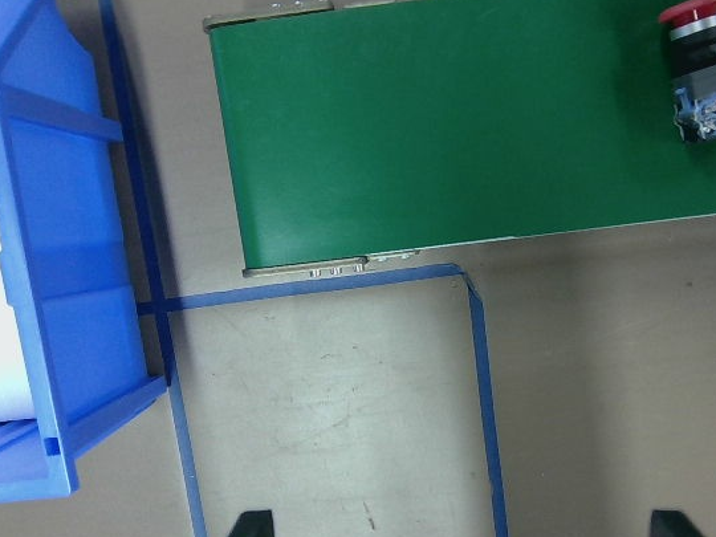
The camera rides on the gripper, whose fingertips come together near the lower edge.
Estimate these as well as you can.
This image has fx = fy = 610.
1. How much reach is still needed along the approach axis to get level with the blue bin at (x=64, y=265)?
Approx. 0.222 m.
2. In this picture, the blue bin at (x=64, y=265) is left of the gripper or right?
Left for the blue bin at (x=64, y=265).
